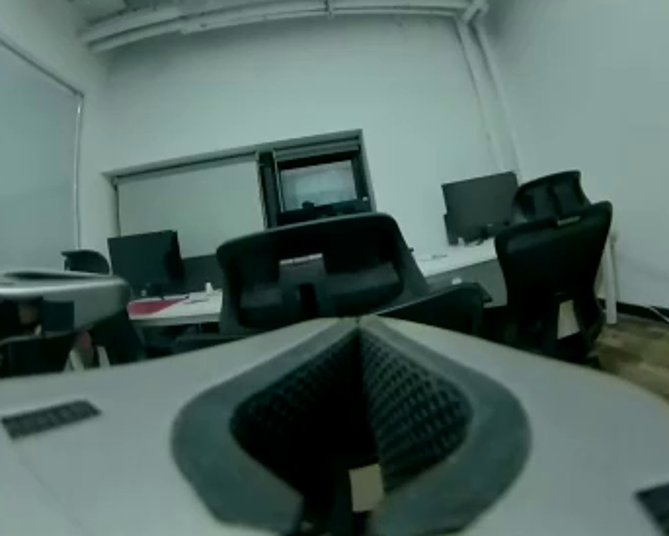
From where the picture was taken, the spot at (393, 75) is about 2.2 meters away.
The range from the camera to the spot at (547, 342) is 1.2 meters.
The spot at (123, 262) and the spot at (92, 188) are 0.7 meters apart.
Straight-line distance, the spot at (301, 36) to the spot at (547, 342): 2.9 meters.
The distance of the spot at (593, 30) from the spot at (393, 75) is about 1.7 meters.
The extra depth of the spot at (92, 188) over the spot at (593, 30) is 1.0 meters.
